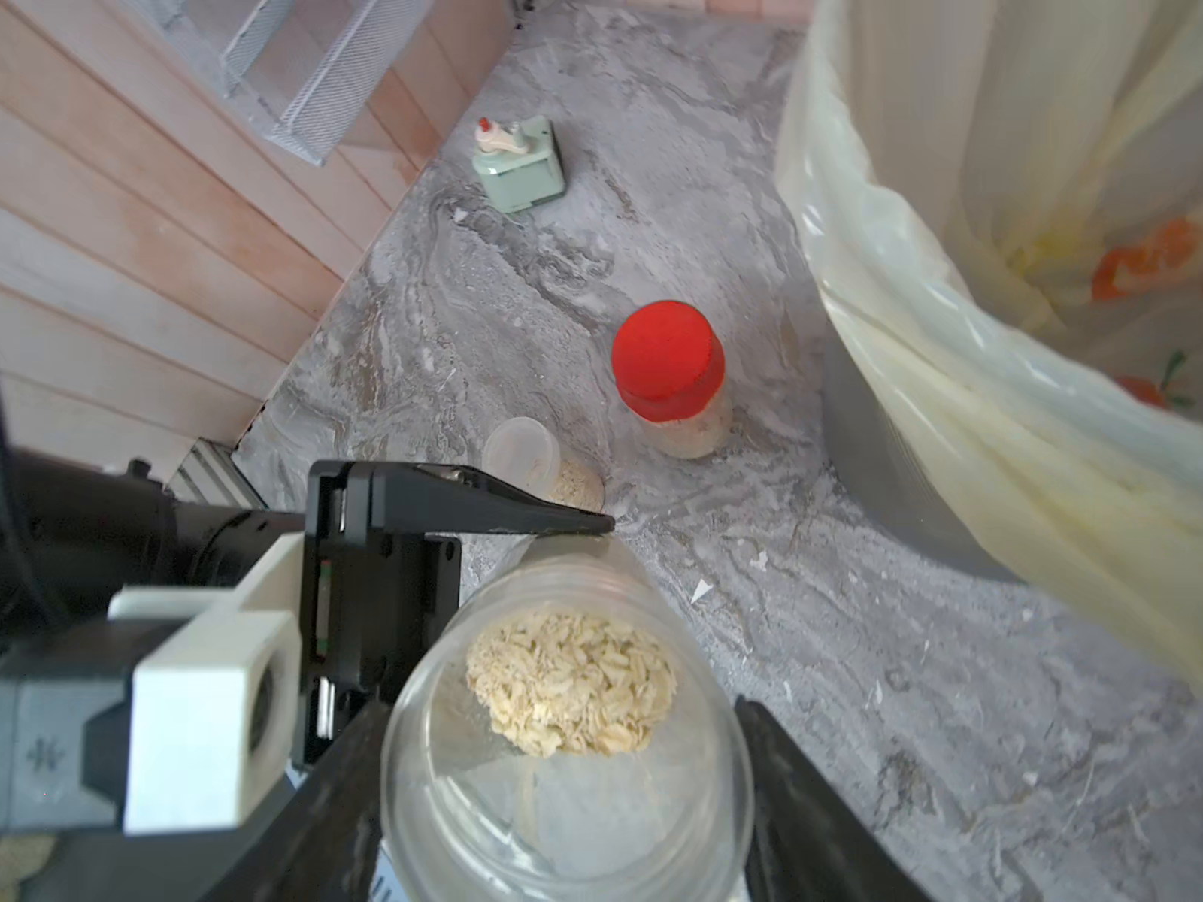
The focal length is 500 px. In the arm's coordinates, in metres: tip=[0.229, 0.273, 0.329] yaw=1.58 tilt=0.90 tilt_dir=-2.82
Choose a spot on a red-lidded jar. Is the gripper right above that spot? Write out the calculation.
Red-lidded jar: at (669, 367)
Where the gripper would land: (727, 682)
Gap right in the picture ~ -0.003 m
Gap up in the picture ~ 0.169 m
Picture right, in the arm's axes = (cos(yaw), sin(yaw)) = (cos(1.58), sin(1.58)) = (-0.009, 1.000)
Picture up, in the arm's axes = (-sin(yaw), cos(yaw)) = (-1.000, -0.009)
Move = gap right * picture right + gap up * picture up = -0.003 * (-0.009, 1.000) + 0.169 * (-1.000, -0.009) = (-0.169, -0.005) m
Goal = tip + move = (0.229, 0.273) + (-0.169, -0.005) = (0.060, 0.268) m
Distance to move = sqrt((-0.169)**2 + (-0.005)**2) = 0.169 m
Lined up (within 0.02 m)? 0.169 >= 0.02, so no
